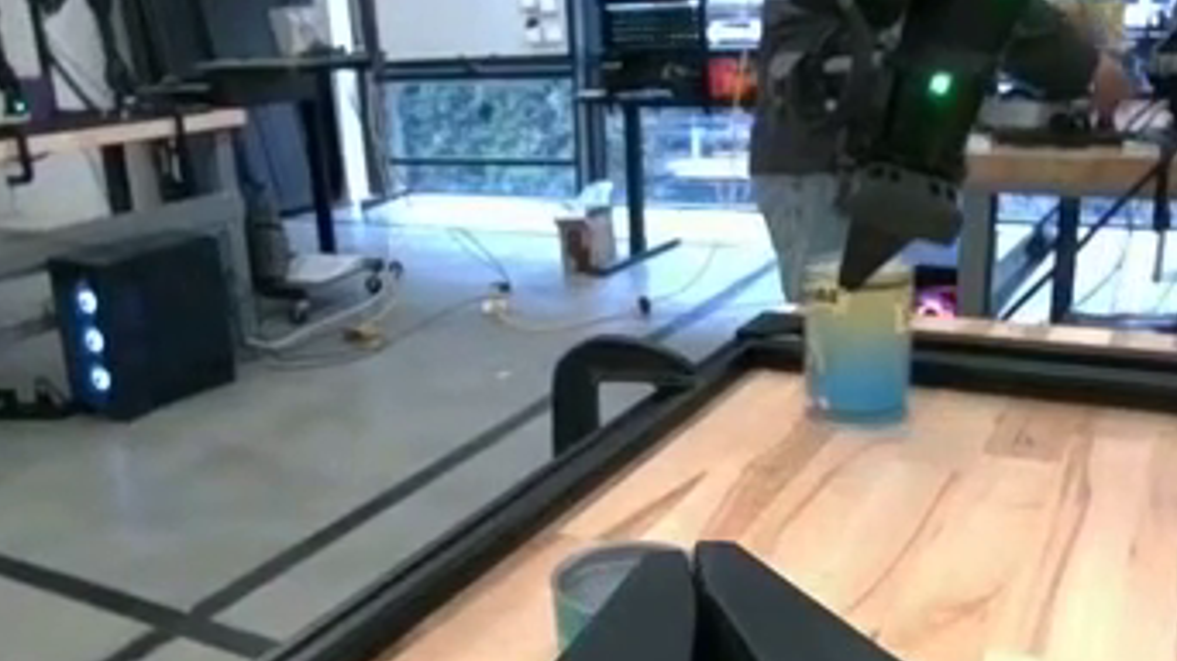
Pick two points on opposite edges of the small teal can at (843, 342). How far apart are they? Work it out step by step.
Actual span ≈ 6.3 cm
Edge pixels: (807, 342), (910, 342)
Span in the image = 910 − 807 = 103 px
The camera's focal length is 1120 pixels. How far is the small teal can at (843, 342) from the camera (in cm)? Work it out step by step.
Depth = focal length × actual span / span in the image = 1120 × 6.3 / 103 = 68.5 cm
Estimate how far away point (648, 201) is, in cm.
529.5
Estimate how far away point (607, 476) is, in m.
0.65
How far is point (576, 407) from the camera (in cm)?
76.7
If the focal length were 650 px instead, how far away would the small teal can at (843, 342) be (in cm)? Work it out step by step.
Depth = focal length × actual span / span in the image = 650 × 6.3 / 103 = 39.8 cm
